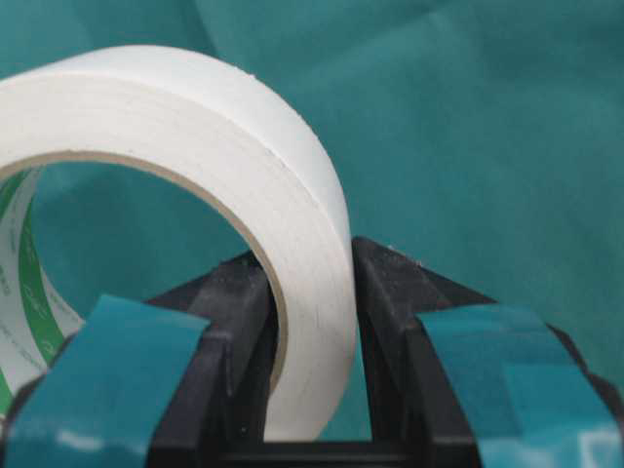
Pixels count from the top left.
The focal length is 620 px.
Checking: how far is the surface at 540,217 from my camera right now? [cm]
31.5 centimetres
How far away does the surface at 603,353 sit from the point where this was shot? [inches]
12.5 inches
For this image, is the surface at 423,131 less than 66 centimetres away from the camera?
Yes
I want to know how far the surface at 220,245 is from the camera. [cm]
33.2 centimetres
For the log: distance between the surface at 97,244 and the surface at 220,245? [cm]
6.7 centimetres
